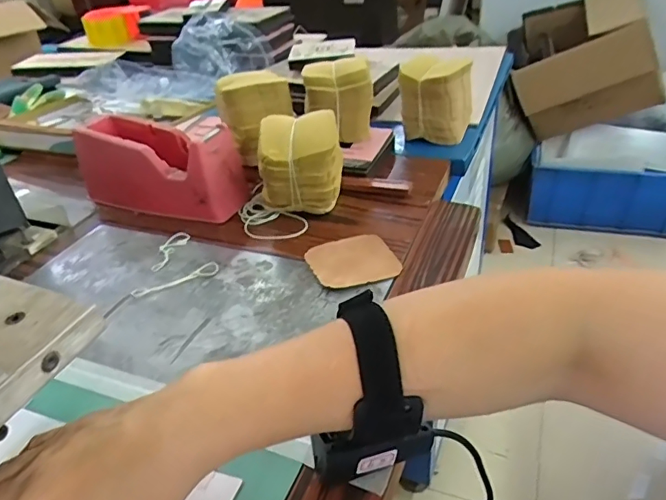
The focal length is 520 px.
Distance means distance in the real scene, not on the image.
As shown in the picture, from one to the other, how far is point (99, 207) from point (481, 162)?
27.52 inches

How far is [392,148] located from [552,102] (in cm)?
152.1

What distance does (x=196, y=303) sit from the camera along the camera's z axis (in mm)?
463

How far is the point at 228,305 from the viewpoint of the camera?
454 mm

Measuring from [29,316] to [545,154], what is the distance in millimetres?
1925

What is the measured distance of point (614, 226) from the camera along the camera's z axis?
6.392 feet

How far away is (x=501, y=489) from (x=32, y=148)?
3.451ft

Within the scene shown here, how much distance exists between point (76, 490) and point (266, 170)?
1.126ft

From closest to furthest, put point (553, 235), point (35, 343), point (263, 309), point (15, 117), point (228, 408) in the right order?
1. point (228, 408)
2. point (35, 343)
3. point (263, 309)
4. point (15, 117)
5. point (553, 235)

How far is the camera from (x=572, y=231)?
1980mm

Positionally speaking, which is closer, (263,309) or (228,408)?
(228,408)

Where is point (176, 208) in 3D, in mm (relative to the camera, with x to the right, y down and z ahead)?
(-175, -47, 583)

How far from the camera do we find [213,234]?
55.4cm

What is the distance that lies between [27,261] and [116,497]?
38.0cm

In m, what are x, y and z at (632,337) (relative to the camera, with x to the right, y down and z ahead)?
(0.146, 0.043, 0.254)

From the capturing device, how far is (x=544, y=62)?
1.757 metres

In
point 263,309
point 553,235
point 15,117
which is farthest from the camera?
point 553,235

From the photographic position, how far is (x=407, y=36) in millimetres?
1672

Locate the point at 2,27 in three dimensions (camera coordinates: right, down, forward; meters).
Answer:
(-1.163, -0.781, 1.829)

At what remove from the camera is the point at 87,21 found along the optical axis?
1084 mm

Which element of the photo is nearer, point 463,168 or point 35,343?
point 35,343

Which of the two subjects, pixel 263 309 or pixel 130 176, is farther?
pixel 130 176

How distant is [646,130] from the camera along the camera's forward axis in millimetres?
2030
